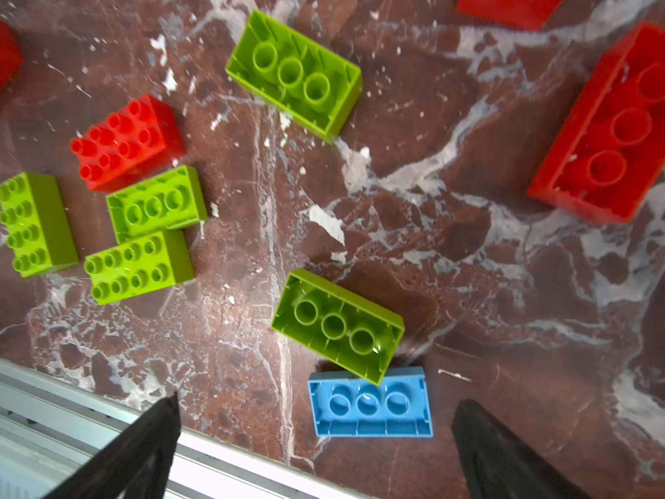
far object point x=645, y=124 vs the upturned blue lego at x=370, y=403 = upturned blue lego at x=370, y=403
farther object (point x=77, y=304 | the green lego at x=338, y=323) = point x=77, y=304
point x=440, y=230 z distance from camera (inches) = 6.1
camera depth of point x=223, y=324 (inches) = 7.1
